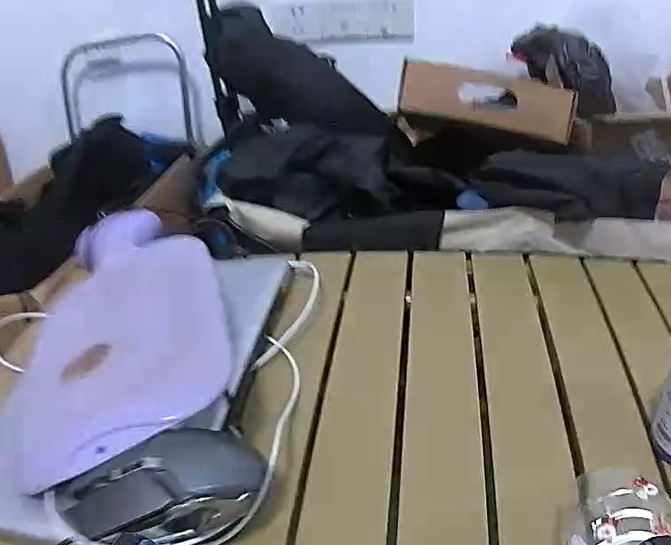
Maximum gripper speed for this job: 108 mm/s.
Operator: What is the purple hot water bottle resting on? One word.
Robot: Laptop
Operator: What's the length of the vector from the point at [183, 383] to the point at [103, 343]?
Robot: approximately 10 centimetres
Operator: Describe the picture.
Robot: A slatted table holds a closed laptop with a purple hot water bottle and a grey mouse on it, a white cable and a clear glass, with dark clothes and cardboard boxes behind.
Operator: How long would a straight line from the point at [316, 91] to the slatted bench located at [361, 489] be?
Robot: approximately 65 centimetres
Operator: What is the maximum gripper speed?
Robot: 108 mm/s
Operator: camera-to-point at [103, 343] minus camera-to-slatted bench located at [361, 489]?
Robot: approximately 7 centimetres
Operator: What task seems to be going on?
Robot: No clear task is visible; the camera is just viewing a tabletop with some items on it.
